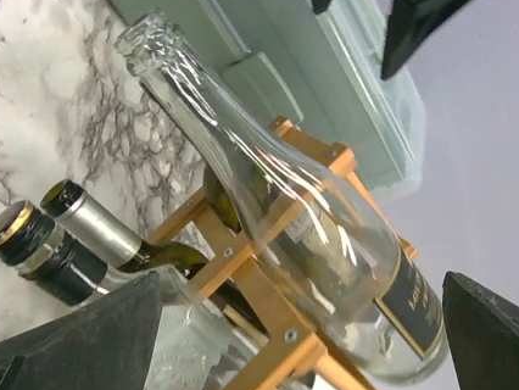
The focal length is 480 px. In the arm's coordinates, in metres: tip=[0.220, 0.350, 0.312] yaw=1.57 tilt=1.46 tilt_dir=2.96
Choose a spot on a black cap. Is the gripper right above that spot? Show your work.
Black cap: at (21, 228)
Where the gripper would land: left of the picture
Gap right in the picture ~ -0.025 m, after correcting for the viewing angle (in raw pixels, the point is right of the landing spot)
Gap up in the picture ~ 0.047 m
Picture right, in the arm's axes = (cos(yaw), sin(yaw)) = (cos(1.57), sin(1.57)) = (0.001, 1.000)
Picture up, in the arm's axes = (-sin(yaw), cos(yaw)) = (-1.000, 0.001)
Move = gap right * picture right + gap up * picture up = -0.025 * (0.001, 1.000) + 0.047 * (-1.000, 0.001) = (-0.047, -0.025) m
Goal = tip + move = (0.220, 0.350) + (-0.047, -0.025) = (0.173, 0.325) m
Length of the move = sqrt((-0.047)**2 + (-0.025)**2) = 0.053 m
Lined up (within 0.02 m)? 0.053 >= 0.02, so no
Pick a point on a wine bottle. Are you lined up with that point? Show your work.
Wine bottle: at (67, 201)
Where the gripper would land: left of the picture
Gap right in the picture ~ 0.028 m
Gap up in the picture ~ 0.111 m
Picture right, in the arm's axes = (cos(yaw), sin(yaw)) = (cos(1.57), sin(1.57)) = (0.001, 1.000)
Picture up, in the arm's axes = (-sin(yaw), cos(yaw)) = (-1.000, 0.001)
Move = gap right * picture right + gap up * picture up = 0.028 * (0.001, 1.000) + 0.111 * (-1.000, 0.001) = (-0.111, 0.028) m
Goal = tip + move = (0.220, 0.350) + (-0.111, 0.028) = (0.109, 0.378) m
Length of the move = sqrt((-0.111)**2 + 0.028**2) = 0.114 m
Lined up (within 0.02 m)? 0.114 >= 0.02, so no
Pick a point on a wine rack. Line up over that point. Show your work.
Wine rack: at (295, 350)
Where the gripper would land: left of the picture
Gap right in the picture ~ 0.088 m
Gap up in the picture ~ 0.005 m
Picture right, in the arm's axes = (cos(yaw), sin(yaw)) = (cos(1.57), sin(1.57)) = (0.001, 1.000)
Picture up, in the arm's axes = (-sin(yaw), cos(yaw)) = (-1.000, 0.001)
Move = gap right * picture right + gap up * picture up = 0.088 * (0.001, 1.000) + 0.005 * (-1.000, 0.001) = (-0.005, 0.088) m
Goal = tip + move = (0.220, 0.350) + (-0.005, 0.088) = (0.215, 0.438) m
Length of the move = sqrt((-0.005)**2 + 0.088**2) = 0.088 m
Lined up already (within 0.02 m)? 0.088 >= 0.02, so no
